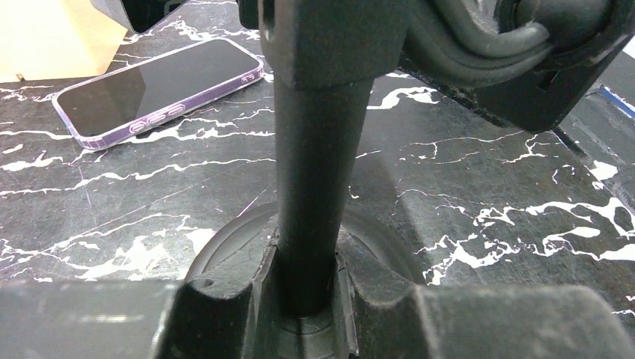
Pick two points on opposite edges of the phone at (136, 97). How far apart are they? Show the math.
Actual size ≈ 15.2 cm
Edges: (66, 126), (248, 53)
Size in the image = sqrt((248 - 66)^2 + (126 - 53)^2) = 196 px
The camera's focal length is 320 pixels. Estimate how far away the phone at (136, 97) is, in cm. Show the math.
Depth = focal length * actual size / size in the image = 320 * 15.2 / 196 = 24.8 cm
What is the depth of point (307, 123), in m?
0.06
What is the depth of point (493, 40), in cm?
6.4
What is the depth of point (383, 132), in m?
0.23
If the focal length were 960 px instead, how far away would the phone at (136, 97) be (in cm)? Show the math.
Depth = focal length * actual size / size in the image = 960 * 15.2 / 196 = 74.4 cm
